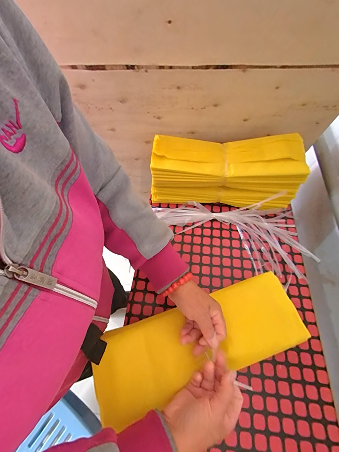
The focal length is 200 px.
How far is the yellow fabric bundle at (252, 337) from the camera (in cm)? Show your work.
Endpoints: (95, 391), (289, 298)
Real span ≈ 37.6 cm
Span in pixels = √((289 − 95)² + (391 − 298)²) = 215 px
Depth = focal length × real span / span in pixels = 200 × 37.6 / 215 = 35.0 cm
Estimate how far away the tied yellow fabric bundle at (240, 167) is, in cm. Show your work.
Endpoints: (151, 172), (309, 171)
Real span ≈ 40.6 cm
Span in pixels = √((309 − 151)² + (172 − 171)²) = 158 px
Depth = focal length × real span / span in pixels = 200 × 40.6 / 158 = 51.4 cm
